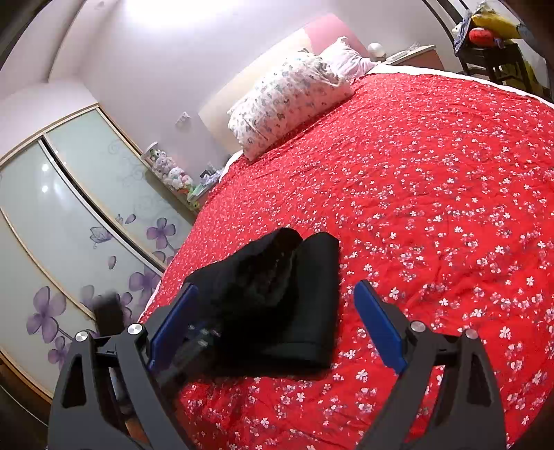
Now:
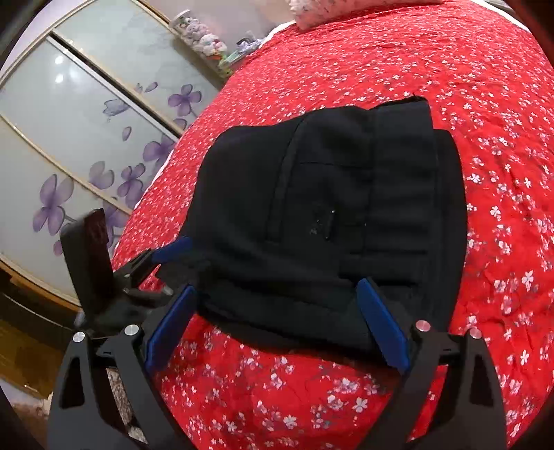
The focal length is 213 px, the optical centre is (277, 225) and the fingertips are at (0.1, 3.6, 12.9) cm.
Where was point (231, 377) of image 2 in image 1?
[228, 409]
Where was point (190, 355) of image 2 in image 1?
[197, 409]
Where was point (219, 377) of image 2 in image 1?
[219, 413]
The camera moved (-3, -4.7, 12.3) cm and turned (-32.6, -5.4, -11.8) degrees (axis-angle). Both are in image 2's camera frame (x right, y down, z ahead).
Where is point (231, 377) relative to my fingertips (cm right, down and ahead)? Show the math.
Same point in image 1: (228, 409)
Lens distortion: too large to triangulate
Depth by eye: about 13.2 cm
Right of the camera: about -3.6 cm
Down from the camera: about 11.8 cm
Offset = (right, down, depth) - fingertips = (-3.6, 11.8, 13.2) - (0.1, 3.6, 12.9) = (-3.7, 8.2, 0.3) cm
Would closing now pinch that exact spot? no
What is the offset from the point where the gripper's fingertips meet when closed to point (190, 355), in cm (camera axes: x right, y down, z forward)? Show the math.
Same point in image 1: (197, 409)
Lens distortion: too large to triangulate
Depth by eye: about 16.5 cm
Right of the camera: about -8.4 cm
Down from the camera: about 12.6 cm
Offset = (right, down, depth) - fingertips = (-8.4, 12.6, 16.5) - (0.1, 3.6, 12.9) = (-8.5, 9.0, 3.6) cm
Would closing now pinch that exact spot? no
